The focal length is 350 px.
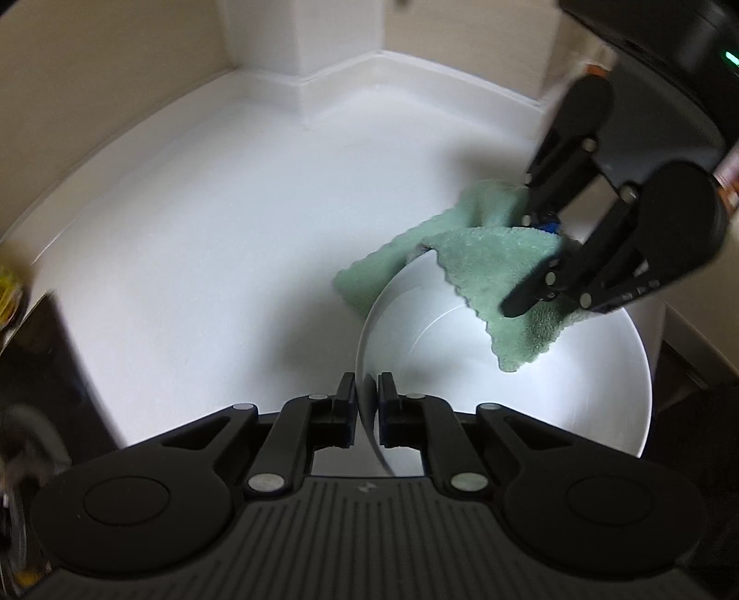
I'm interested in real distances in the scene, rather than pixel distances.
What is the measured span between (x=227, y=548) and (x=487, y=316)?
0.589ft

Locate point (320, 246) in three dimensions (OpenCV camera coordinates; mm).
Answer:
(-43, -48, 270)

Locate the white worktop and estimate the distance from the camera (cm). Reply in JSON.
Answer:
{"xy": [208, 240], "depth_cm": 27.5}

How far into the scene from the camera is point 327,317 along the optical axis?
240mm

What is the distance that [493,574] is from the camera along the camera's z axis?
0.039 metres

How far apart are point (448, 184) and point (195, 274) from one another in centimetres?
23.5

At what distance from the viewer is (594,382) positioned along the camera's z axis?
0.176 metres

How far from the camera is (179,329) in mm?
233

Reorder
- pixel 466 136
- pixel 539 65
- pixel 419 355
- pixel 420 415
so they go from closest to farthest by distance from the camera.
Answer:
pixel 420 415 → pixel 419 355 → pixel 539 65 → pixel 466 136

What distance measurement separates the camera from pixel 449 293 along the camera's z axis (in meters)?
0.194

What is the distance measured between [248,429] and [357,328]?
155 mm

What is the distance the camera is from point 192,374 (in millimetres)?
216

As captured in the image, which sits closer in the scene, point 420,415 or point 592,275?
point 420,415

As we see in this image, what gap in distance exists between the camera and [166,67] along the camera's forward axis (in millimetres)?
284

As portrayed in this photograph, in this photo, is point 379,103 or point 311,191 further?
point 379,103

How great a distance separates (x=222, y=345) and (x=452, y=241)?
0.167 metres

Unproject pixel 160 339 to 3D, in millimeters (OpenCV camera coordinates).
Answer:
(-163, 24, 229)

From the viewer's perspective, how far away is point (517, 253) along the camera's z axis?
0.581ft
